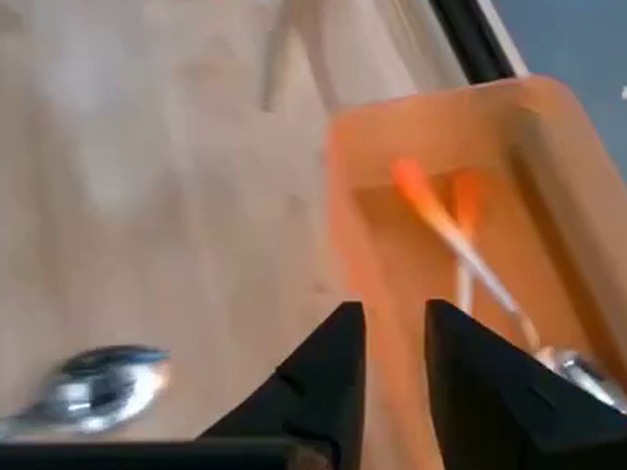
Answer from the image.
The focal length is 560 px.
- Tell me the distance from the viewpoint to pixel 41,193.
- roughly 11.2 in
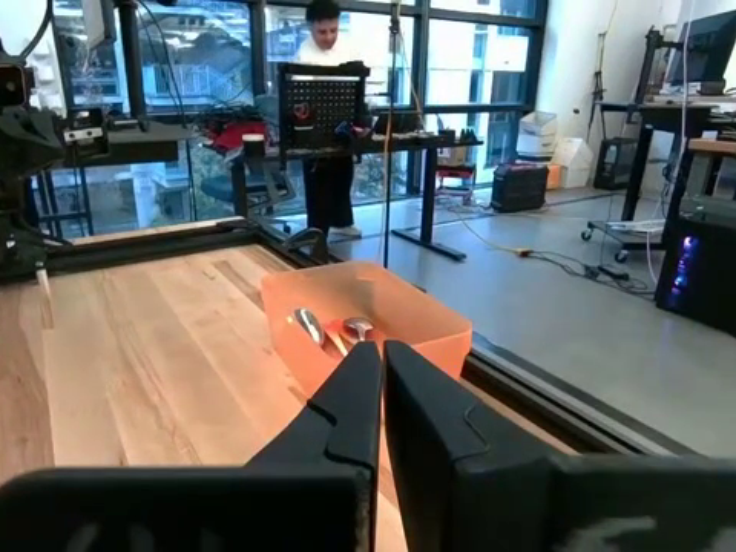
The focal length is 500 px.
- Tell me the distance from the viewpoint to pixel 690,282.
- roughly 102.8 in
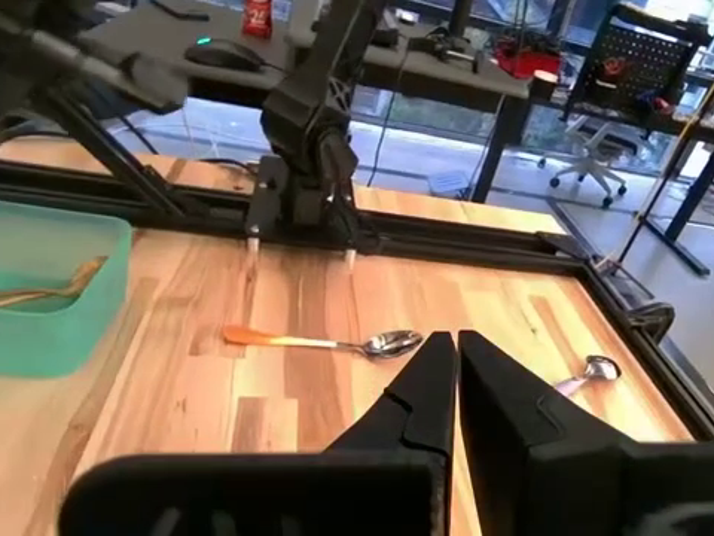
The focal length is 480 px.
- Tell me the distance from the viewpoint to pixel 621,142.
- roughly 124.9 in
